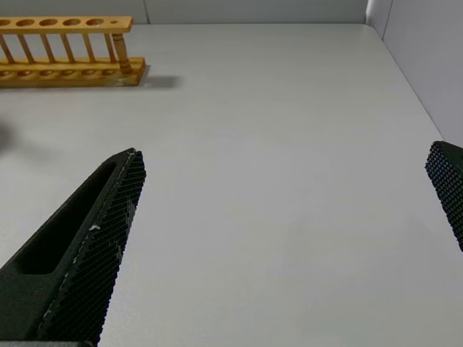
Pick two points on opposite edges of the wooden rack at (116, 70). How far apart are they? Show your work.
Actual span ≈ 9.4 cm
Edges: (29, 17), (30, 86)
Apparent span = √((30 − 29)² + (86 − 17)²) = 69 px
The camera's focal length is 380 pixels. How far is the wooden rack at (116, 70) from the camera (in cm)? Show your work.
Depth = focal length × actual span ÷ apparent span = 380 × 9.4 ÷ 69 = 51.8 cm
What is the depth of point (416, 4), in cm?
56.8
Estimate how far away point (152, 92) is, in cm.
54.6
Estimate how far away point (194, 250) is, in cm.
33.2
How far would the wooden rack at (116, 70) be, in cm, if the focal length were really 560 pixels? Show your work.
Depth = focal length × actual span ÷ apparent span = 560 × 9.4 ÷ 69 = 76.3 cm
